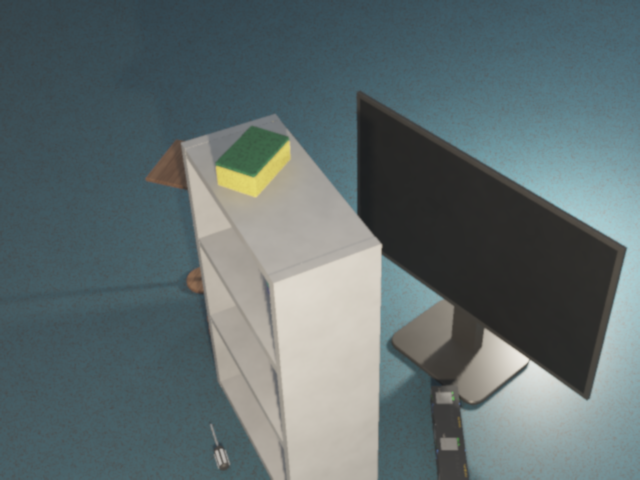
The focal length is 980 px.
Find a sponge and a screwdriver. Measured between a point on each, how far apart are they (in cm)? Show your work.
Sponge: at (253, 161), depth ≈ 132.9 cm
Screwdriver: at (220, 455), depth ≈ 165.4 cm
Difference across the image ≈ 47.5 cm
Depth difference = 165.4 − 132.9 = 32.5 cm
Straight-line distance = √(difference across the image² + depth difference²) = √(47.5² + 32.5²) = 57.6 cm
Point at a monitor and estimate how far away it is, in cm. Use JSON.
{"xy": [483, 261], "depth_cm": 163.8}
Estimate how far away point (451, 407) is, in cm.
168.9
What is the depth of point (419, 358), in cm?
180.9
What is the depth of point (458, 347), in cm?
182.6
